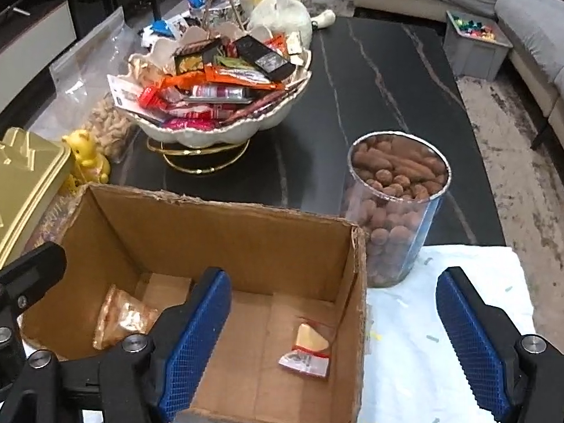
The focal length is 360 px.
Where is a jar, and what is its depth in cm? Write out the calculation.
Location: (397, 181)
Edge pixels: (345, 190), (428, 227)
Size in pixels = √((428 − 345)² + (227 − 190)²) = 91 px
Actual size ≈ 8.2 cm
Distance = focal length × actual size ÷ size in pixels = 360 × 8.2 ÷ 91 = 32.4 cm
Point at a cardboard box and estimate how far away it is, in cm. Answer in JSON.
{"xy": [294, 267], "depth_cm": 30.2}
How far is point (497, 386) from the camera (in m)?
0.061
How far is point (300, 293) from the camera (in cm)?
33.9
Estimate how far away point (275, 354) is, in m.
0.305
